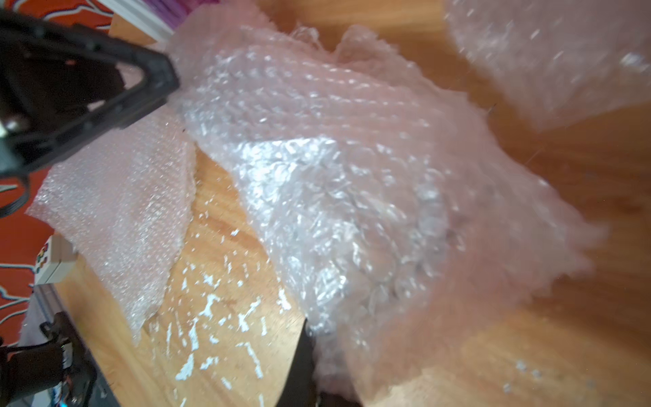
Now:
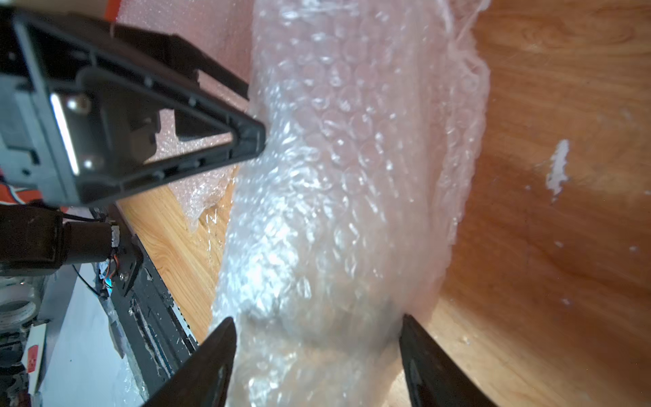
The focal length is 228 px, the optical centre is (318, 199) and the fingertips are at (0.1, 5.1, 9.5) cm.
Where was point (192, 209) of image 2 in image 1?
[134, 322]
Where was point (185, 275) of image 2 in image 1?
[135, 388]
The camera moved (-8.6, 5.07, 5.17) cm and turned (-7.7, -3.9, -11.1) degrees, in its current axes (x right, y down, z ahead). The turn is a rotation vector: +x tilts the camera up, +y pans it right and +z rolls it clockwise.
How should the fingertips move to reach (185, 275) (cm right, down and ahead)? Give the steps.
Match in image 1: (135, 388)
Lens distortion: small
Corrected for the turn = (135, 388) rotated by (7.7, 3.9, 11.1) degrees = (147, 303)
Shift in x = 147 - 185 = -38 px
Pixels from centre = 147 - 318 = -171 px
Depth = (focal length * move right - pixels from centre * move ahead) / shift = (228 * (-8.6) - (-171) * 5.17) / (-38) = (-1960.8 - (-884.07)) / (-38) = -1076.73 / (-38) = 28.3 cm
Right of the camera ≈ -16.5 cm
Down from the camera ≈ 8.9 cm
From the fingertips = (right, down, depth) - fingertips = (-16.5, 8.9, 28.3) - (0.1, 5.1, 9.5) = (-16.6, 3.8, 18.8) cm
Would closing now pinch that exact spot? no
